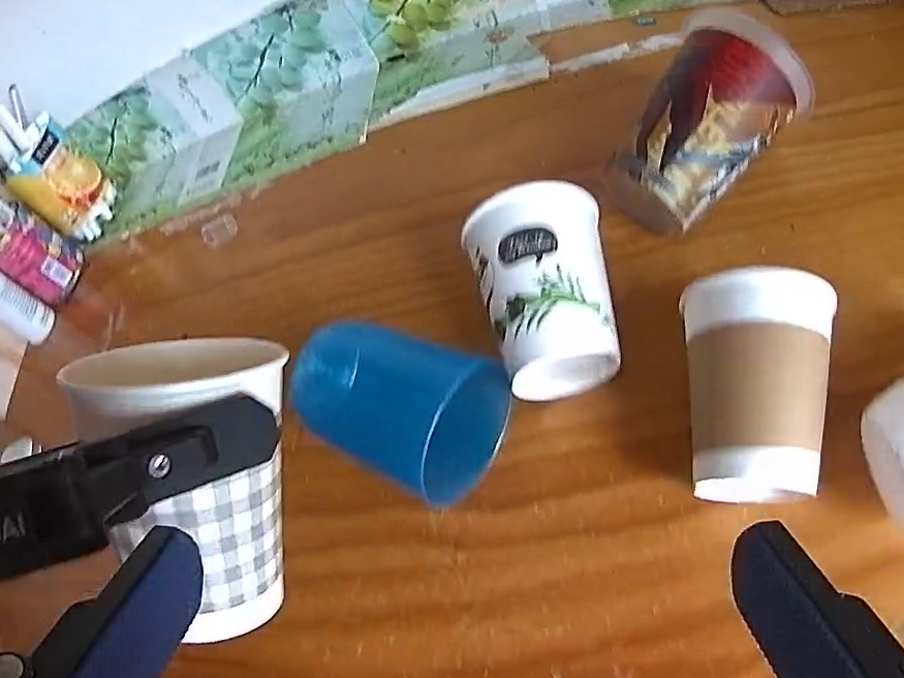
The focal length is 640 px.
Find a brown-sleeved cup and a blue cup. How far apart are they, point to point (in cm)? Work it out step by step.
Brown-sleeved cup: pixel (755, 326), depth: about 22.5 cm
Blue cup: pixel (416, 409), depth: about 26.8 cm
Offset across the image: about 13.5 cm
Depth offset = 26.8 - 22.5 = 4.3 cm
Total distance = sqrt(offset across the image^2 + depth offset^2) = sqrt(13.5^2 + 4.3^2) = 14.2 cm
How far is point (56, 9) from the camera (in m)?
0.44
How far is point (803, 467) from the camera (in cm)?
20.9
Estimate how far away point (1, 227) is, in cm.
48.5
